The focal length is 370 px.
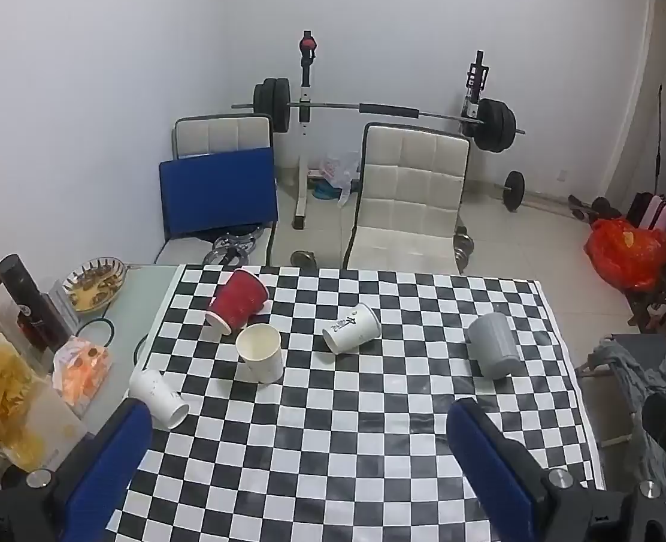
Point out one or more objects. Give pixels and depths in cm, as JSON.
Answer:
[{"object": "red cup", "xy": [236, 300], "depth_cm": 73.7}, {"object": "grey ribbed cup", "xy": [496, 348], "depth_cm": 67.3}, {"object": "dish", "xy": [94, 282], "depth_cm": 81.1}, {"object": "barbell rack", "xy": [384, 111], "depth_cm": 238.6}, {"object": "checkered tablecloth", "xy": [325, 485], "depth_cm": 51.5}, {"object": "cream paper cup", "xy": [260, 353], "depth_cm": 64.7}]

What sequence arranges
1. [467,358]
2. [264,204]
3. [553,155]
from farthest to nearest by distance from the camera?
[553,155] > [264,204] > [467,358]

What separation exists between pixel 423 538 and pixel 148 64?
1.635 m

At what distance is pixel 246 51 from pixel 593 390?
3162 millimetres

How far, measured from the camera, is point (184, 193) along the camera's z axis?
156.7 centimetres

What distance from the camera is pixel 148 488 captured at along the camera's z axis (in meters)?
0.468

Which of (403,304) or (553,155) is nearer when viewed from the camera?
(403,304)

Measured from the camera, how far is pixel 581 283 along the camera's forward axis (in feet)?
7.914

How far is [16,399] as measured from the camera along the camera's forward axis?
37.6 cm

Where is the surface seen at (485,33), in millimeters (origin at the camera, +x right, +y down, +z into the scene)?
(1166, -1746, 2128)

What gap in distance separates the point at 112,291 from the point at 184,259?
30.23 inches

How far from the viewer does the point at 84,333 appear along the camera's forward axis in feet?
2.324

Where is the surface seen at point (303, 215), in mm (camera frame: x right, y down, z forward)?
(-216, -420, 2765)

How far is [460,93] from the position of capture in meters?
2.493

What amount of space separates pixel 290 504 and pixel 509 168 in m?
3.297

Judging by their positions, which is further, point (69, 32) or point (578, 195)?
point (578, 195)

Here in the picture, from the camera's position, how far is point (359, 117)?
2.670 metres

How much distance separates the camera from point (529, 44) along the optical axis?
2.144m
